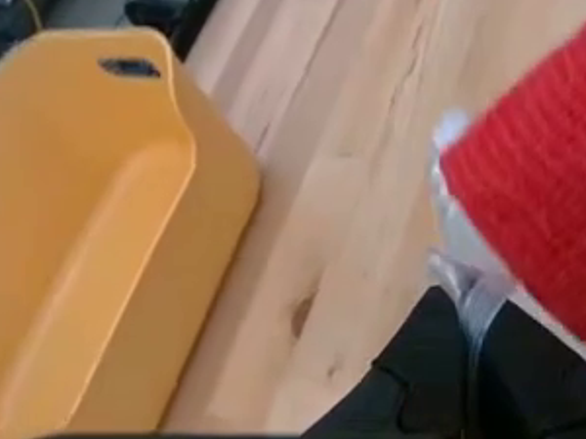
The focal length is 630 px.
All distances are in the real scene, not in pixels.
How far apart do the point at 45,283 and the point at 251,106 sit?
205 mm

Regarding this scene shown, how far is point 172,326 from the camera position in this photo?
1.297ft

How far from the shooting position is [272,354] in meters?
0.390

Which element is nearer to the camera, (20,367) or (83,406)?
(83,406)

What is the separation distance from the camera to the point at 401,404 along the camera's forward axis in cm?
6.4

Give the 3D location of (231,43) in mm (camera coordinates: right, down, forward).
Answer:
(-51, -152, 559)

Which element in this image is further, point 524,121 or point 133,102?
point 133,102

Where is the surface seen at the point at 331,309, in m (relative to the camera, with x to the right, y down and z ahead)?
(0.024, 0.054, 0.381)

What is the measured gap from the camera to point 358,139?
1.416 ft

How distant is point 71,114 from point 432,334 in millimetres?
462

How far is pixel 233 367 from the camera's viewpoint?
401mm

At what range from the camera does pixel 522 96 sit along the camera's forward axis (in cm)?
9.6

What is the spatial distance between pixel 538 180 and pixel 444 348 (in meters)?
0.030

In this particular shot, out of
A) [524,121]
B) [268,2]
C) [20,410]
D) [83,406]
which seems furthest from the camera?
[268,2]

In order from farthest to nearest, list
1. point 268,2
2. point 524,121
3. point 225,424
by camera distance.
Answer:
1. point 268,2
2. point 225,424
3. point 524,121

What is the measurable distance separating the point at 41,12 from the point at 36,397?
2.695 m

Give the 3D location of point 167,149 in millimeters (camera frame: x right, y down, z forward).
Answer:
(-95, -55, 513)

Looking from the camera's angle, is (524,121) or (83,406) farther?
(83,406)

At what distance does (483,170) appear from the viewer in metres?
0.096

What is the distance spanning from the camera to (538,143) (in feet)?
0.291

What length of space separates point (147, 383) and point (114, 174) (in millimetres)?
206

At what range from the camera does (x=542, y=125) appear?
0.293 feet

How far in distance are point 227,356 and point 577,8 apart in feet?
1.032
